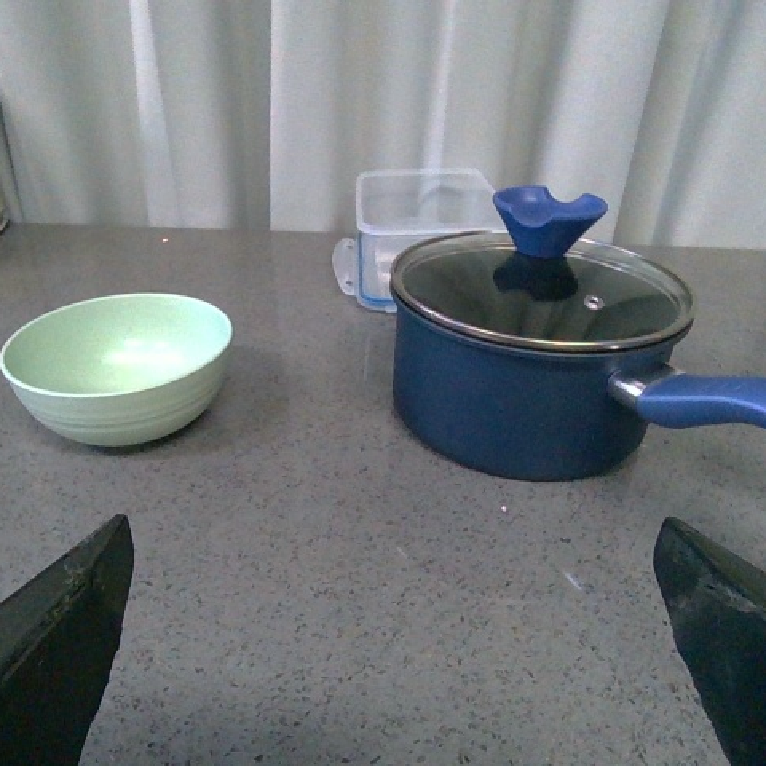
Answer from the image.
Give me the width of the green bowl at 114,371, please. Answer: 126 millimeters
what depth is the green bowl at 114,371 at Answer: 439 millimeters
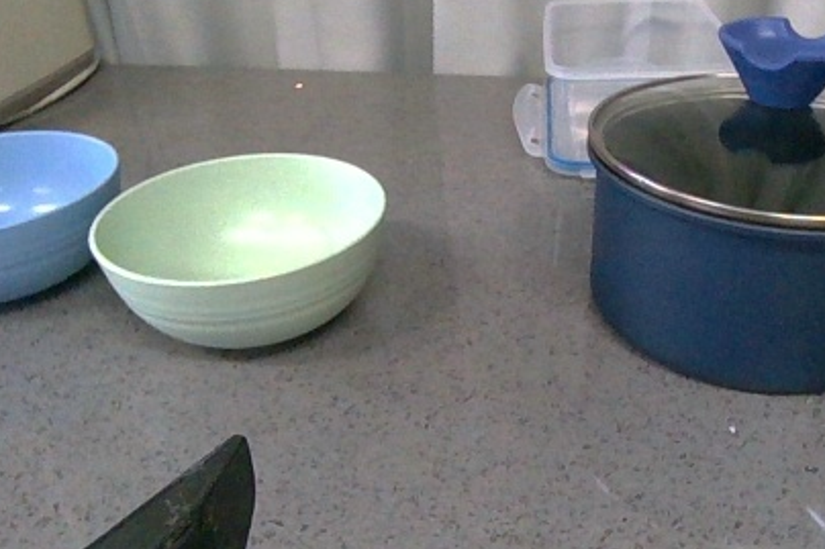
what depth is the green bowl at 239,252 at Answer: 443 millimeters
